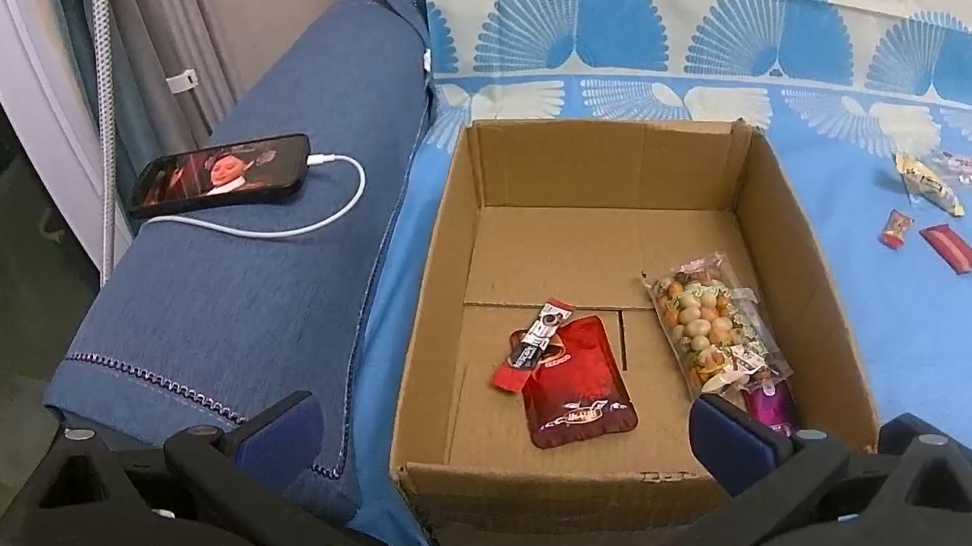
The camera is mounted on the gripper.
Depth comparison of the purple wrapper and the red stick packet: the farther is the red stick packet.
Of the red pouch and the cardboard box, the one in front from the camera's view is the cardboard box.
The estimated distance from the cardboard box at pixel (x=556, y=482) to the purple wrapper at pixel (x=772, y=404) is 8.0 inches.
